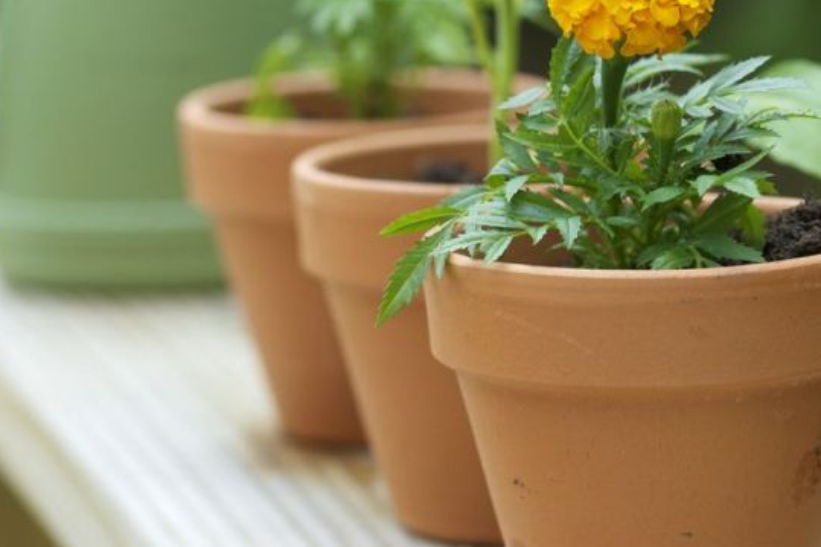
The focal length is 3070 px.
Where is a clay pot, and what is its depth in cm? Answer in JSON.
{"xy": [395, 348], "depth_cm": 81.3}
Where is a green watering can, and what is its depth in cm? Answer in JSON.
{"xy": [96, 12], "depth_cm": 109.9}
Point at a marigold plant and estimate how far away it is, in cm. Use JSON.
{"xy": [619, 131], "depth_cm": 72.3}
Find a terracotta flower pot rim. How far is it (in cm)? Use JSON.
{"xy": [693, 279], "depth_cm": 69.8}
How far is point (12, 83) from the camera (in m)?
1.124
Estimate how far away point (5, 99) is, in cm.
113.0
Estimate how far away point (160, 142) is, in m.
1.109
